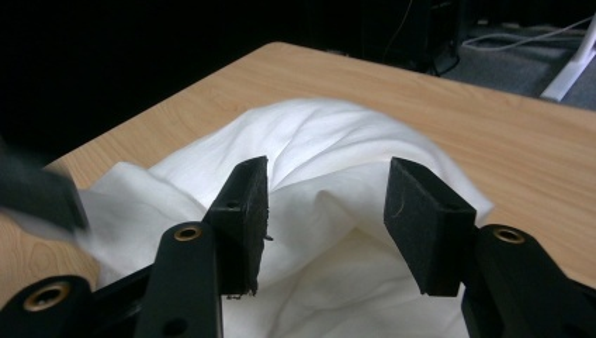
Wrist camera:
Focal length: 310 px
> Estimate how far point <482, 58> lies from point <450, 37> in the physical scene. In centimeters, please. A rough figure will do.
approx. 25 centimeters
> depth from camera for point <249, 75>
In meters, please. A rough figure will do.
approx. 0.52 meters
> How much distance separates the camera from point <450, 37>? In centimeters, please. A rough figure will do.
approx. 156 centimeters
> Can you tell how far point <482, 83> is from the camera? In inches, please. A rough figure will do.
approx. 58 inches
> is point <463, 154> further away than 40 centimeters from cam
no
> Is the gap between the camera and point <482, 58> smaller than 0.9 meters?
no
